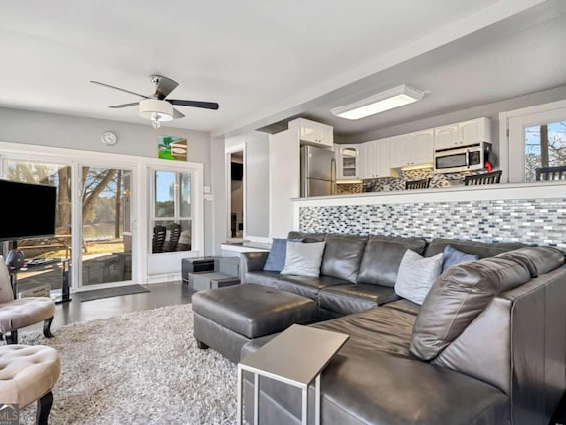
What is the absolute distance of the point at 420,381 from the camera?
1.21 meters

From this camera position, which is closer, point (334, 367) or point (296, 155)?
point (334, 367)

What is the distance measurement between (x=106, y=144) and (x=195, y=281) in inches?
105

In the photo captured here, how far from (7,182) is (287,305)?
11.3 ft

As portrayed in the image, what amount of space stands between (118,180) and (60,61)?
2481 mm

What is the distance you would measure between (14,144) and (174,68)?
2838 mm

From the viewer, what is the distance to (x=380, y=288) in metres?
2.93

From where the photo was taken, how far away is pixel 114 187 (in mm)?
5266

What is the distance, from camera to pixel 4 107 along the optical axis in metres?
4.28

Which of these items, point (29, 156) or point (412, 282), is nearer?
point (412, 282)

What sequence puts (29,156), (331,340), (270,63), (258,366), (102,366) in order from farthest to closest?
(29,156)
(270,63)
(102,366)
(331,340)
(258,366)

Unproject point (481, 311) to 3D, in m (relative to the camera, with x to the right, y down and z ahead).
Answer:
(0.79, 0.39, 1.28)

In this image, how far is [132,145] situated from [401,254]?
4.61 m

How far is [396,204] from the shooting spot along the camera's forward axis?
11.5 feet

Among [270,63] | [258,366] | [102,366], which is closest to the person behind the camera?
[258,366]

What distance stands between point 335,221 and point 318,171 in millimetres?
1267

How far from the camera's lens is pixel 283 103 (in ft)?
14.7

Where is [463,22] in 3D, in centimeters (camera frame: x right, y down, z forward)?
(146, -155, 262)

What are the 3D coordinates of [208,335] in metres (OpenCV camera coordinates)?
(-0.60, 0.99, 2.51)

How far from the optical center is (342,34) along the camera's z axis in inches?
111

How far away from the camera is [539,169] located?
262 centimetres

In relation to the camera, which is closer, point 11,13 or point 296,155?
point 11,13

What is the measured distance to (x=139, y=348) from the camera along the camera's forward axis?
2647 millimetres
